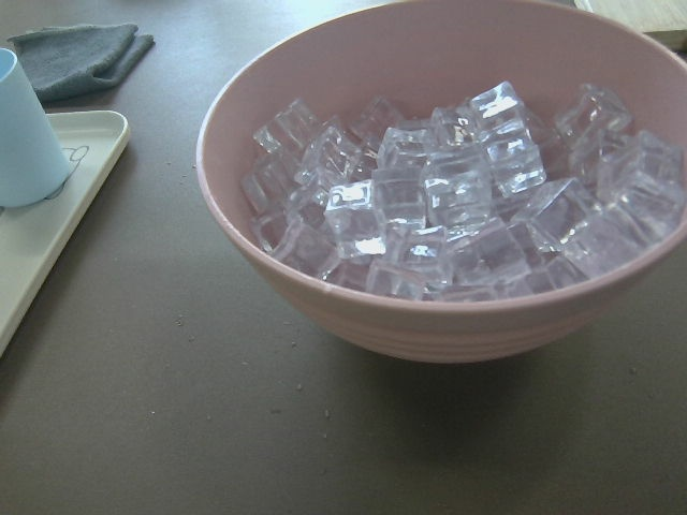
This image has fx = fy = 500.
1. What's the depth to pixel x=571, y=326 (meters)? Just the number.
0.16
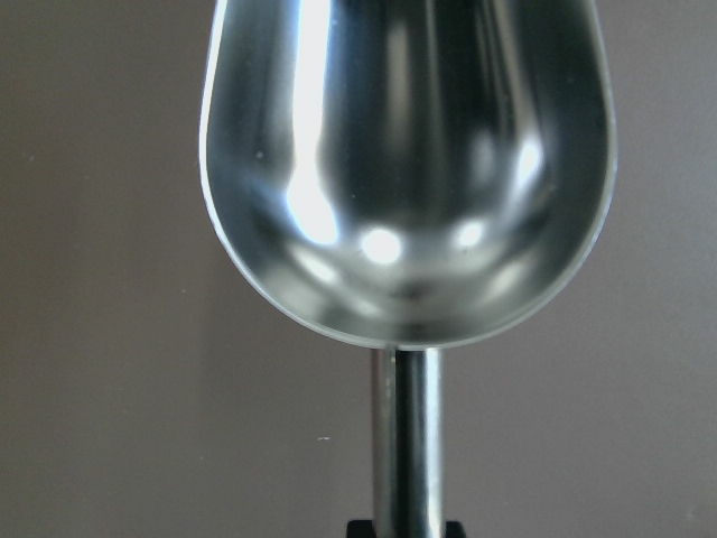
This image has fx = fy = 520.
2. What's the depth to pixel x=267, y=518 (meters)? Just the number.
0.25
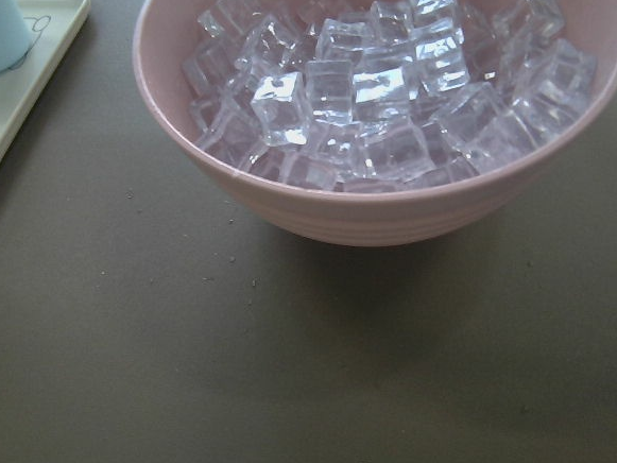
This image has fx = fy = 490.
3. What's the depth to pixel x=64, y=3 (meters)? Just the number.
0.39
